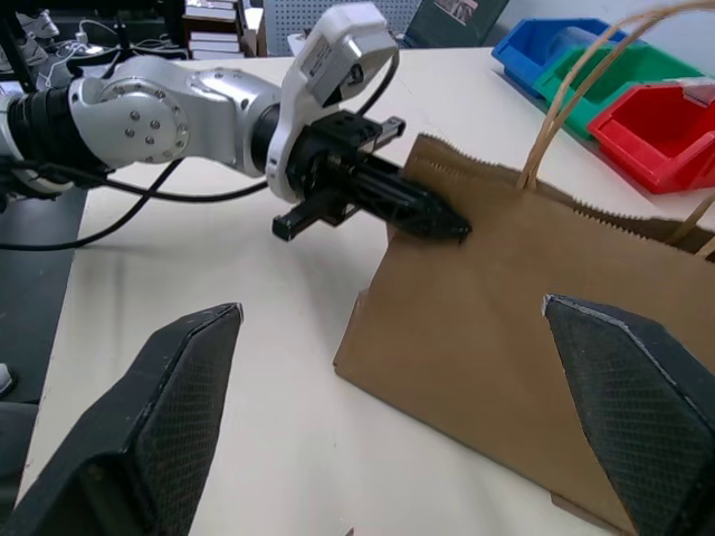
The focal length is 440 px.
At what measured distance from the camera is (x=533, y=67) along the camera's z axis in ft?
2.10

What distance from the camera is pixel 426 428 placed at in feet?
0.91

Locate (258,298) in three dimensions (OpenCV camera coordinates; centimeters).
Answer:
(-6.9, 2.5, 33.6)

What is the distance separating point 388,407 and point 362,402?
1.7cm

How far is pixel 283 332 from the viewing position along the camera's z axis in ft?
1.04

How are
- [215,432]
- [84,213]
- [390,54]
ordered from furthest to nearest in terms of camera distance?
[84,213], [390,54], [215,432]

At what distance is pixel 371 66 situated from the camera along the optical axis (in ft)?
0.74

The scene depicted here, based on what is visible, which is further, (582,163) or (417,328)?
(582,163)

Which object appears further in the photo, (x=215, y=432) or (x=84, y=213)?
(x=84, y=213)

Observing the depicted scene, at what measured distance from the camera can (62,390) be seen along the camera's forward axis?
276 millimetres

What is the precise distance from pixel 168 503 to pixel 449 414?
221 millimetres

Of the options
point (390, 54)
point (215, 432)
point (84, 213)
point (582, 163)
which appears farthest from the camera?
point (582, 163)

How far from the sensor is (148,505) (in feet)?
0.20

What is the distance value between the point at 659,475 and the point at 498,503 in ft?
0.73

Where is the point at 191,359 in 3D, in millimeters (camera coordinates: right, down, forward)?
(-26, 15, 73)

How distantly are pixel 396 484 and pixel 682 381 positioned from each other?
0.22 meters

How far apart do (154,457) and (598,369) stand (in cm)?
7.7

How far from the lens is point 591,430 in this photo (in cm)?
8.5

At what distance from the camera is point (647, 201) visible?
1.719ft

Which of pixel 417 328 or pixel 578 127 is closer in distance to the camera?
pixel 417 328

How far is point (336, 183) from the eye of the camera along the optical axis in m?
0.25

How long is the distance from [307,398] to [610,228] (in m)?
0.20

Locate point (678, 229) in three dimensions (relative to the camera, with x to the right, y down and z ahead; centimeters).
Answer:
(15.3, -1.7, 20.1)
